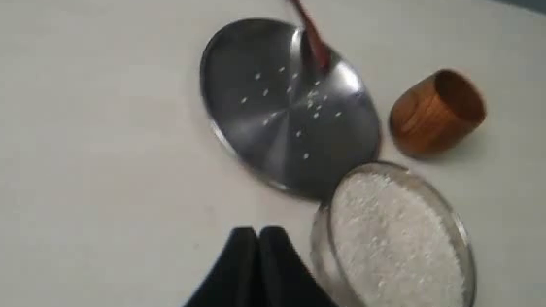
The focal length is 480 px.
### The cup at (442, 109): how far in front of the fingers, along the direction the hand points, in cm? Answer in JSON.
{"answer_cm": 33.7}

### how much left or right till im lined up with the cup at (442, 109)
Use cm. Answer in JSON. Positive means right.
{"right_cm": 18.0}

